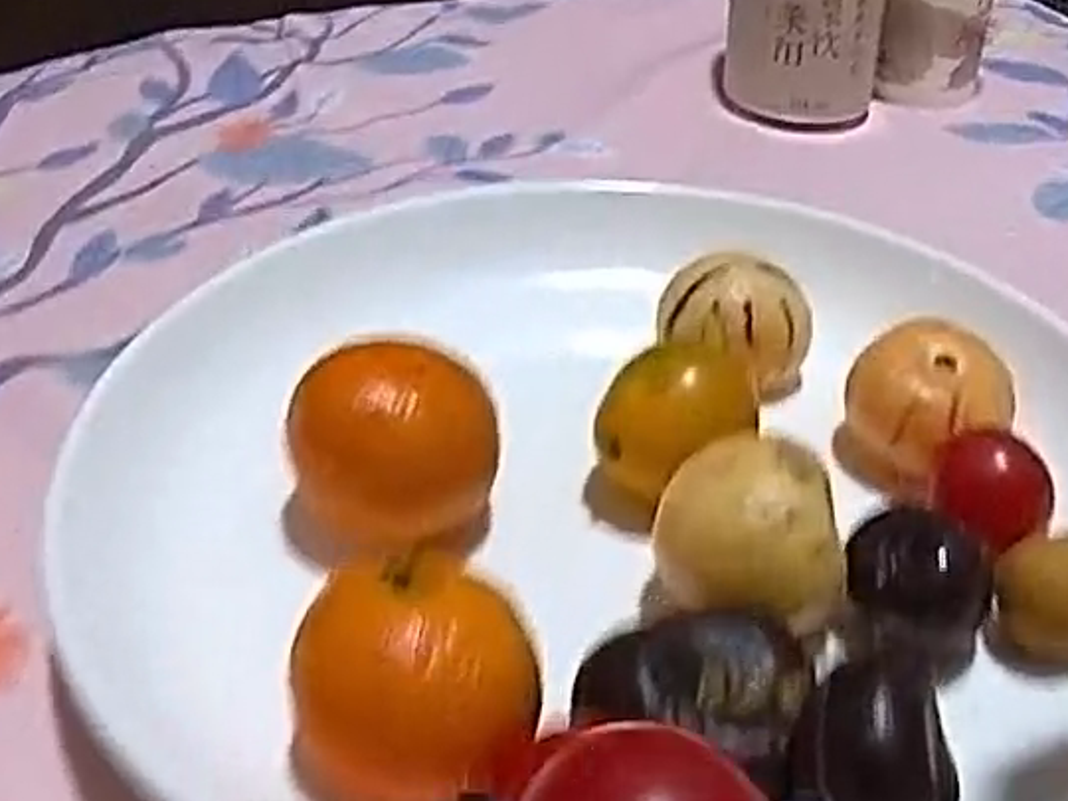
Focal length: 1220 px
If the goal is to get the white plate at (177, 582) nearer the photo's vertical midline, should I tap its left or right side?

left

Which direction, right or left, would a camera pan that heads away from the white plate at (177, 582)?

right

